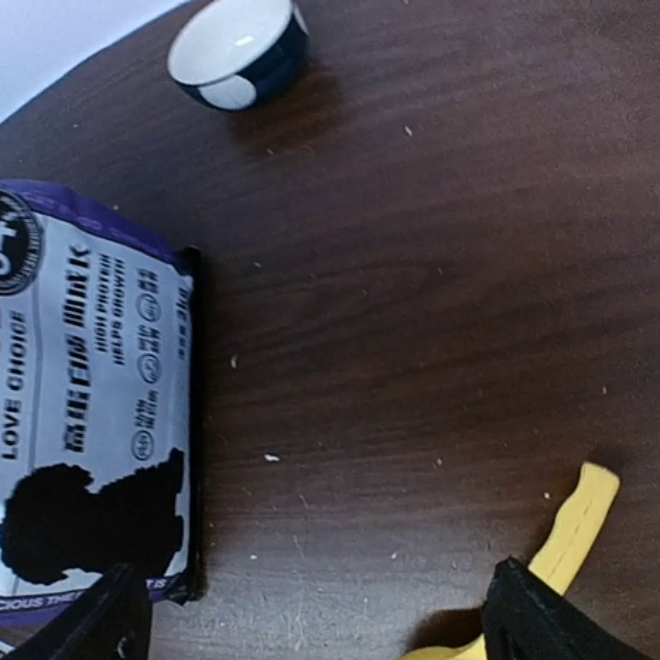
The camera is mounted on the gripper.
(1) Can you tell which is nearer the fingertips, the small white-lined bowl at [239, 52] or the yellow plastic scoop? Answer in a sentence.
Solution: The answer is the yellow plastic scoop.
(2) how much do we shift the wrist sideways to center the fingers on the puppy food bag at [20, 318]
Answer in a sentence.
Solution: That's 0.134 m to the left.
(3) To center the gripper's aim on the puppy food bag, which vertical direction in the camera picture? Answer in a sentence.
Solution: Shift up, then it points at the puppy food bag.
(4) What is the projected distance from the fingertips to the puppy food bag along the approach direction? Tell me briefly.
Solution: 0.117 m or so.
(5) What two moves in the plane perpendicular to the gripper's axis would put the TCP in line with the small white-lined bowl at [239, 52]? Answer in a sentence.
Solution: To center the small white-lined bowl at [239, 52] on the tool axis, the gripper moves 0.055 m to the left and 0.156 m up.
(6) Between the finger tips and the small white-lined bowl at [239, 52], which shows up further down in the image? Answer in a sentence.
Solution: In the image, the finger tips appear further down.
